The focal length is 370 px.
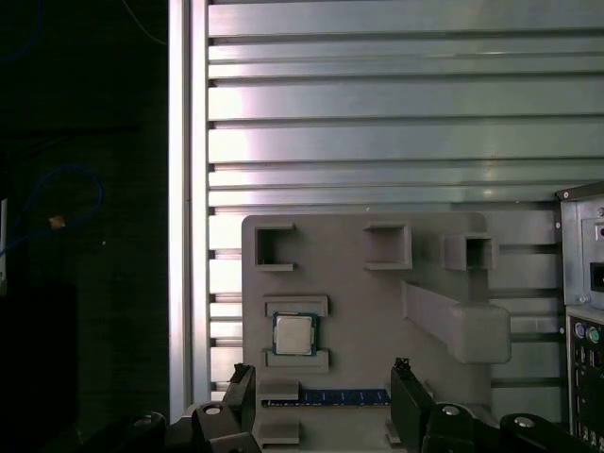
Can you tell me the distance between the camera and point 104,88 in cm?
123.1

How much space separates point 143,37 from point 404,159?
1.238 meters

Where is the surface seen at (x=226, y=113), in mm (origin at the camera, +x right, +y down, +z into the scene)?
(-70, -109, 346)

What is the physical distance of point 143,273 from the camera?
47.60 inches

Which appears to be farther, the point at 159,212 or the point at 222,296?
the point at 159,212

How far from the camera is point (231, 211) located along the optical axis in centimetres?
34.5

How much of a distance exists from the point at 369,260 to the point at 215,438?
0.254 m

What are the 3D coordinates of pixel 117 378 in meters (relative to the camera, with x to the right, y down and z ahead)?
(-0.599, 0.480, 1.198)

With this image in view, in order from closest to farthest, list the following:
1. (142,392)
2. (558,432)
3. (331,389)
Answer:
1. (558,432)
2. (331,389)
3. (142,392)

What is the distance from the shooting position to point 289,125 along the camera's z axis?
13.59 inches

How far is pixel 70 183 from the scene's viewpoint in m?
1.229

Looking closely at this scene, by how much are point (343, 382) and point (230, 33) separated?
1.104 ft

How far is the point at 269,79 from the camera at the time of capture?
348mm

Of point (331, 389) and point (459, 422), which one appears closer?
point (459, 422)

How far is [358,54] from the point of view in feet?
1.132

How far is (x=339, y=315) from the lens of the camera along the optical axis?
33.0 centimetres

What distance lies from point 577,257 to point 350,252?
0.649 feet

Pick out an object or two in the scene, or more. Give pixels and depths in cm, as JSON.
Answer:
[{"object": "cpu", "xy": [294, 332], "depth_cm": 31.7}]
